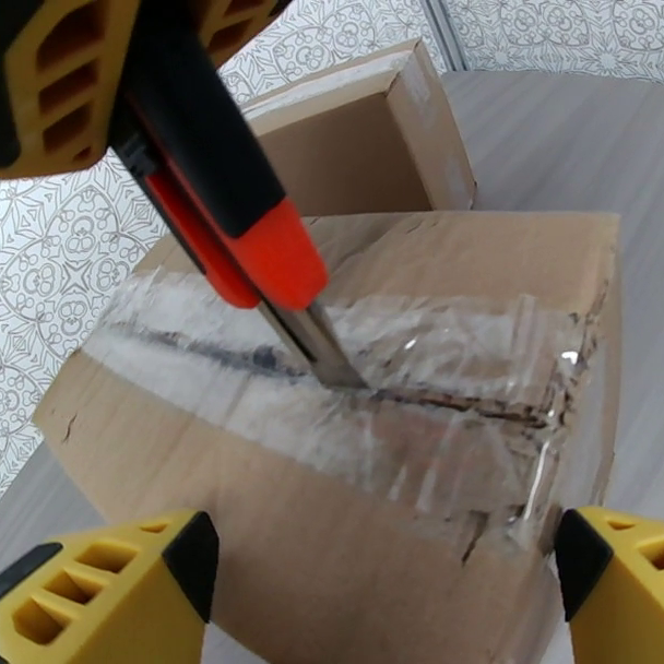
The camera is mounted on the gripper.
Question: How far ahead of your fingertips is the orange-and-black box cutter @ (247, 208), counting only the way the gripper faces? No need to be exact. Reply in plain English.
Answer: About 14 mm, forward only.

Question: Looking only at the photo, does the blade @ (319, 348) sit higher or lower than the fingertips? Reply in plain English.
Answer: In the photo, the blade @ (319, 348) appears higher than the fingertips.

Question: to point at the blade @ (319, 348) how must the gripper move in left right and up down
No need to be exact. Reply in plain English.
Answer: 16 mm to the left and 32 mm up in the gripper's own frame.

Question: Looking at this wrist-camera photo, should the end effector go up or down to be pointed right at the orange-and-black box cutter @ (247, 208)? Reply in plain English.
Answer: Up.

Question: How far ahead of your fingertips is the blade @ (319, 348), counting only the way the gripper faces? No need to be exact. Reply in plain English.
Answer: Roughly 29 mm.

